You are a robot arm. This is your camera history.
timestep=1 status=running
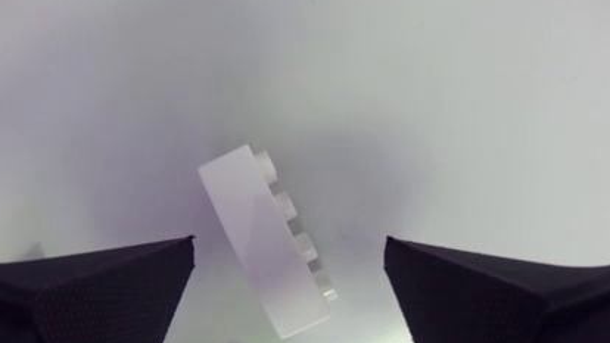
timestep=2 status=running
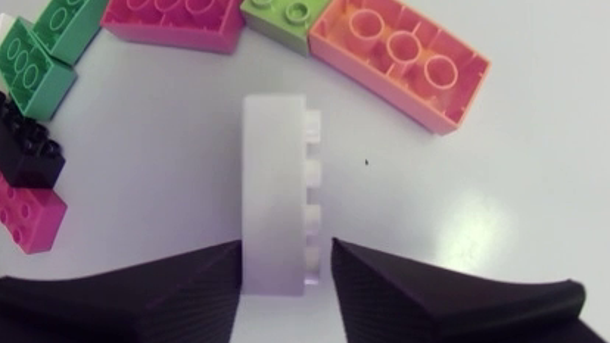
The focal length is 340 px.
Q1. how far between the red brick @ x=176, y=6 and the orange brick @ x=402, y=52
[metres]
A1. 0.091

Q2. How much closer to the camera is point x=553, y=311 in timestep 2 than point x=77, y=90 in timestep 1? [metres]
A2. 0.103

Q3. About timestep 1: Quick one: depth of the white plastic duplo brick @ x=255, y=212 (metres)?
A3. 0.106

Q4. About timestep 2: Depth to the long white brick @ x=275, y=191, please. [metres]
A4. 0.097

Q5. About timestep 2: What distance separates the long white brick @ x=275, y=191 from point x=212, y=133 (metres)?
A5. 0.054

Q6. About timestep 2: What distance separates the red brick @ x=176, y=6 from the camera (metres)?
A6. 0.117

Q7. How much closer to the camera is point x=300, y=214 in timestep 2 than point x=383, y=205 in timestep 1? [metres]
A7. 0.041

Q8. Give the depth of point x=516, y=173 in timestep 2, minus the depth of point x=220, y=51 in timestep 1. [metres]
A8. -0.020

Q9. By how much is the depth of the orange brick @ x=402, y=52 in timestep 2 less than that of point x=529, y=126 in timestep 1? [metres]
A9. 0.032

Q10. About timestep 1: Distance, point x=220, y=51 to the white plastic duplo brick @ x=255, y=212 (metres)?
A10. 0.084

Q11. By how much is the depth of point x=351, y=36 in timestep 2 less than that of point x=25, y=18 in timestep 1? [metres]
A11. 0.034

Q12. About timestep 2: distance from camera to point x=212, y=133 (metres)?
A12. 0.136

